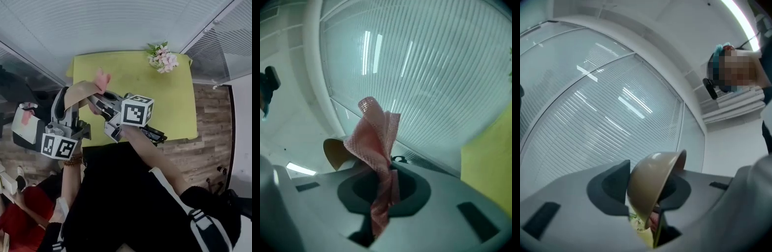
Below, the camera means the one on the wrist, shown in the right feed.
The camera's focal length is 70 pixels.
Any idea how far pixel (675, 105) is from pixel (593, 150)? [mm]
1082 mm.

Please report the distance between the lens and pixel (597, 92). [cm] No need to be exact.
43 cm.

